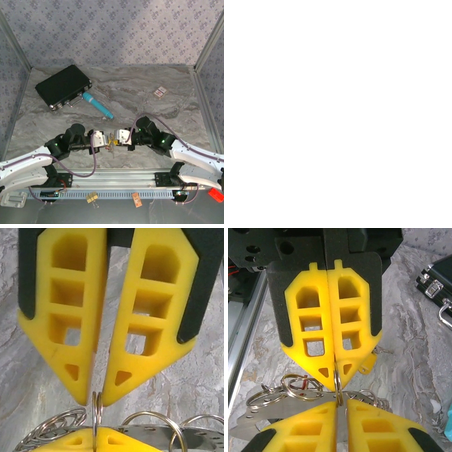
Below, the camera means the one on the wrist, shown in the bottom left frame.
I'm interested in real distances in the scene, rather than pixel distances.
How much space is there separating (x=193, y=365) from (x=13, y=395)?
19.9 cm

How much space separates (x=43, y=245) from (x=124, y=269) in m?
0.320

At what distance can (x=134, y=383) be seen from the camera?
8.7 centimetres

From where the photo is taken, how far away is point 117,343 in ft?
0.271

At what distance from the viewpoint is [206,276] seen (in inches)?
3.08

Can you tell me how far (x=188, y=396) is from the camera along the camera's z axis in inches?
9.92

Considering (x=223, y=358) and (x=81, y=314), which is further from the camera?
(x=223, y=358)

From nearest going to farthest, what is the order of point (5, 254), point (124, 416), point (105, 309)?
1. point (124, 416)
2. point (105, 309)
3. point (5, 254)

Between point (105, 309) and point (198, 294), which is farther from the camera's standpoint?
point (105, 309)

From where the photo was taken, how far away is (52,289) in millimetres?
81

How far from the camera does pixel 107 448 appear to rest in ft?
0.243

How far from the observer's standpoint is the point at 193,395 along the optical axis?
0.252m

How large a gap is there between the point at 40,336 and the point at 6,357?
265mm

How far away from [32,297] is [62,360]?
0.023 m

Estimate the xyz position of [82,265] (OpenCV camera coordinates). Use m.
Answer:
(-0.010, -0.025, 0.088)

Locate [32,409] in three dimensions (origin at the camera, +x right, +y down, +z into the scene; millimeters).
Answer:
(-85, 74, 271)

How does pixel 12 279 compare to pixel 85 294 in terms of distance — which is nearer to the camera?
pixel 85 294

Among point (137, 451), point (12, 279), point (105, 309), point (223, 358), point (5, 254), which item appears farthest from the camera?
point (5, 254)

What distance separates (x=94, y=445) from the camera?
0.248ft

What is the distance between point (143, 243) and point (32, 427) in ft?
0.770

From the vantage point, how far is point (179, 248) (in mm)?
76

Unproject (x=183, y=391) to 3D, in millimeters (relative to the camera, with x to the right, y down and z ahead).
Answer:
(69, 50, 256)
